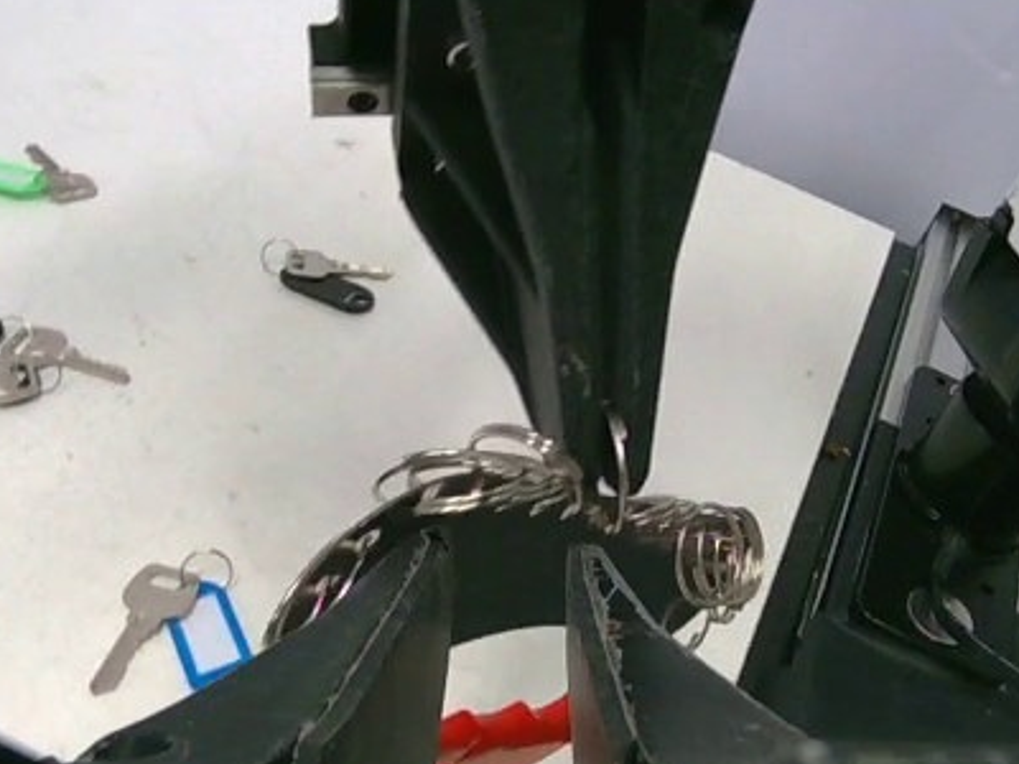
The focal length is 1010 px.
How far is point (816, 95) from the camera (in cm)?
69.1
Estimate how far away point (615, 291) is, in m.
0.167
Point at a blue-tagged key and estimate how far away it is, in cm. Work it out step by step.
Pixel: (212, 640)
Edge pixels: (175, 645), (236, 619)
Span in the image = sqrt((236 - 175)^2 + (645 - 619)^2) = 66 px
True span: about 2.2 cm
Distance from the camera = focal length * true span / span in the image = 1010 * 2.2 / 66 = 33.7 cm
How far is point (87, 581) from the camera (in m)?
0.351
